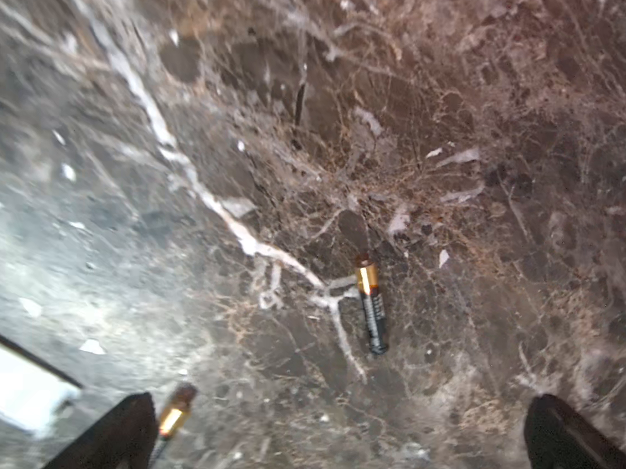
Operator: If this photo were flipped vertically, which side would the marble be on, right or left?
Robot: Left
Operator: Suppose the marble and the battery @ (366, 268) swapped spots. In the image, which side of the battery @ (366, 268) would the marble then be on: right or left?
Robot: Right
